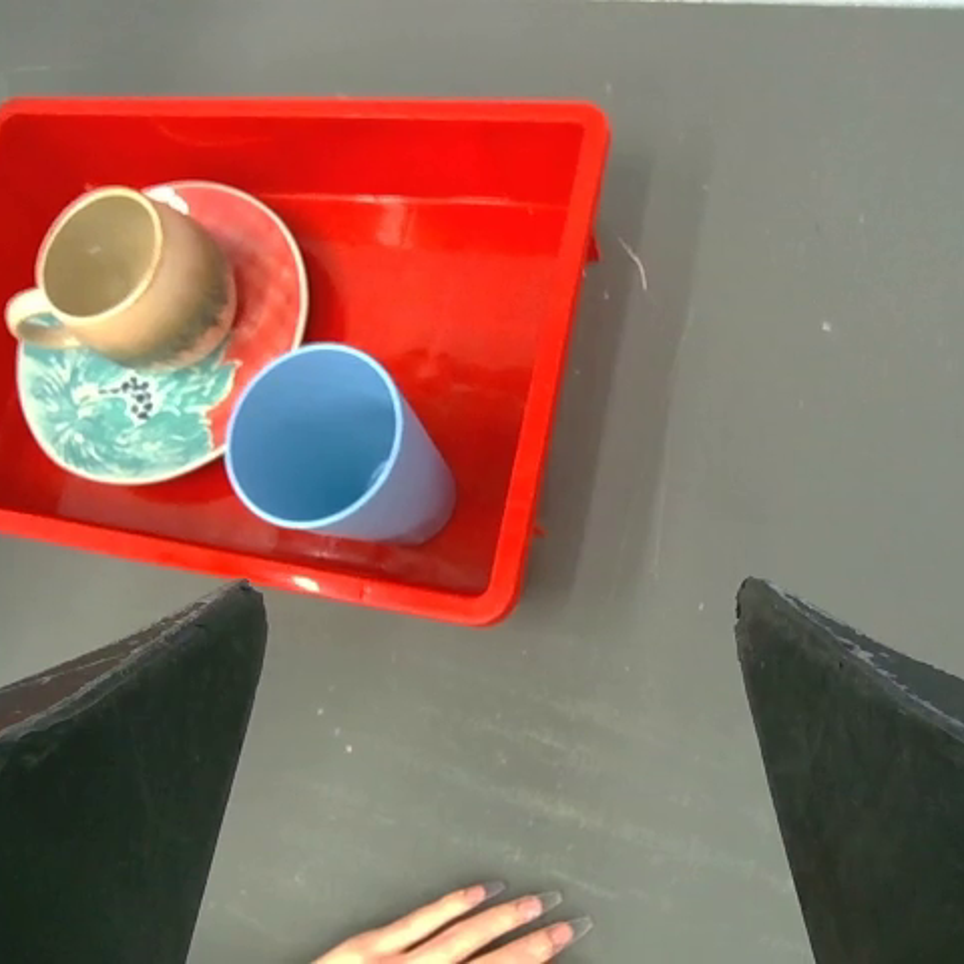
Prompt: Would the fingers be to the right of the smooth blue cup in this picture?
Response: Yes.

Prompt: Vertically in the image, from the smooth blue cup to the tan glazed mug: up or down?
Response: up

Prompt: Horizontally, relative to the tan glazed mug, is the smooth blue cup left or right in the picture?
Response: right

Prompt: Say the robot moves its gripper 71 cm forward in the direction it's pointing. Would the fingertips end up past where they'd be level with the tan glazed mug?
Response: Yes.

